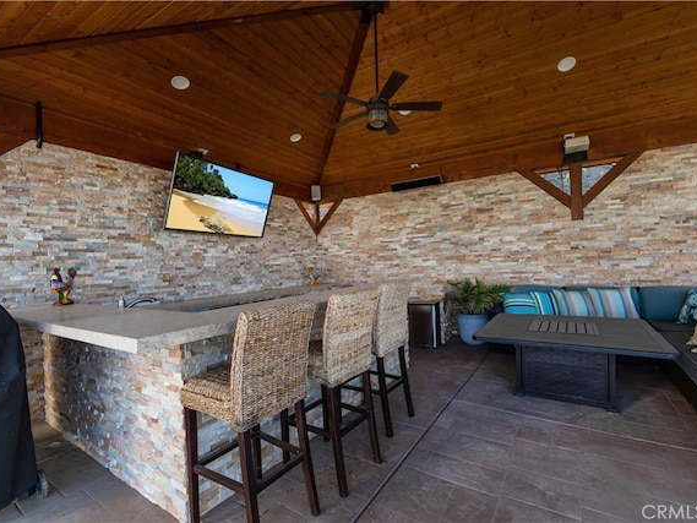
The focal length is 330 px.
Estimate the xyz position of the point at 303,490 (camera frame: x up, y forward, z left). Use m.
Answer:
(-1.37, 1.97, 0.27)

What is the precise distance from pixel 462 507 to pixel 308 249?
18.1 ft

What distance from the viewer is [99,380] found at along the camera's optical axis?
7.50 ft

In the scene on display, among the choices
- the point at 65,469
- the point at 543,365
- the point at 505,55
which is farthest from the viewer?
the point at 505,55

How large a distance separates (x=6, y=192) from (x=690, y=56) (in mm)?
6909

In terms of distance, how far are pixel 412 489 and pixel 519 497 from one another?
59 centimetres

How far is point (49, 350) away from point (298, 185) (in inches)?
180

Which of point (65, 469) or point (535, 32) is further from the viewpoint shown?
point (535, 32)

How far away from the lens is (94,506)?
1.92m

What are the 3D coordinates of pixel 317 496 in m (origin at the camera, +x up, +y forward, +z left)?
(-1.31, 1.83, 0.17)

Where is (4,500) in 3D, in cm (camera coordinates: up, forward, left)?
(-125, 178, 180)

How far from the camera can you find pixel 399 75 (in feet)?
9.06

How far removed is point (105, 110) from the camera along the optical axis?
3628 mm

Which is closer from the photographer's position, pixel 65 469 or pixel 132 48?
pixel 65 469

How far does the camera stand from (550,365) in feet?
9.90

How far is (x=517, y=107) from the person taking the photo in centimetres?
430

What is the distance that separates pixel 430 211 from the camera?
19.0ft

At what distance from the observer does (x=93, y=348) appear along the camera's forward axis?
2.30 m

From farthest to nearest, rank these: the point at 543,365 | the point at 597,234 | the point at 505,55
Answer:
the point at 597,234, the point at 505,55, the point at 543,365

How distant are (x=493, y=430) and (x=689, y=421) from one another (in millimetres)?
1552

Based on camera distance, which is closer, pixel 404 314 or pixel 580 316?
pixel 404 314

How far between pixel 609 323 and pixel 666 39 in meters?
2.93

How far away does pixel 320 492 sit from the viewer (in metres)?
1.94
